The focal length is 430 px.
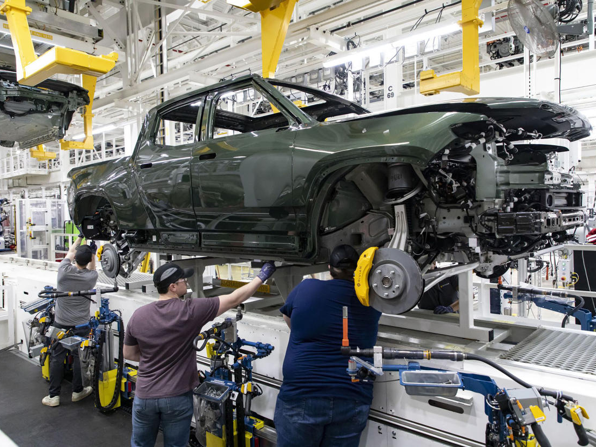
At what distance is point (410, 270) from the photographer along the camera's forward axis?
2.00 m

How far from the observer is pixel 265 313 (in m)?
3.54

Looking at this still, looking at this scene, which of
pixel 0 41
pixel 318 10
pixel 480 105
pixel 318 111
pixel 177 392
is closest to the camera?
pixel 480 105

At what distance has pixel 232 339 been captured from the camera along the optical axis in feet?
9.27

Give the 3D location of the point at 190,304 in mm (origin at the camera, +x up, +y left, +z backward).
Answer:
(-476, 631, -2559)

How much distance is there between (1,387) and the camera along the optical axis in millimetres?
5055

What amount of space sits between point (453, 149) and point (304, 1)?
20.8 ft

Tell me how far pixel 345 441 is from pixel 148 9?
23.0 feet

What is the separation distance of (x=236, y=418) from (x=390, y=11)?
7564 mm

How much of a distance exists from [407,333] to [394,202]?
1072 mm

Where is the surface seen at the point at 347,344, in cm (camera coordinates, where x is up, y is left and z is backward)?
(-55, -23, -196)

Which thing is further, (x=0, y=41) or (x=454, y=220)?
(x=0, y=41)

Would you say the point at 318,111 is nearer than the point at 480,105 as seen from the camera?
No

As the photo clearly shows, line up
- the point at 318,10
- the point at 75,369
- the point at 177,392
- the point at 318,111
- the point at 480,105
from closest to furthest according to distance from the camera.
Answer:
the point at 480,105 < the point at 177,392 < the point at 318,111 < the point at 75,369 < the point at 318,10

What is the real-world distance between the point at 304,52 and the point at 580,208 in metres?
5.49

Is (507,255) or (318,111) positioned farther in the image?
(318,111)

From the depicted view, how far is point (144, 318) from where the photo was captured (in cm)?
251

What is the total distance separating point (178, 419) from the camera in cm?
257

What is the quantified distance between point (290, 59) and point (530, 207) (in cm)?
592

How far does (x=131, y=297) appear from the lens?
14.4 ft

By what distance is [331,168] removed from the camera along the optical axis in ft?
7.76

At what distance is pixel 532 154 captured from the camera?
249cm

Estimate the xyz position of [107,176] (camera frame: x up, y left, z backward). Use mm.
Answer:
(426, 1733, -3968)
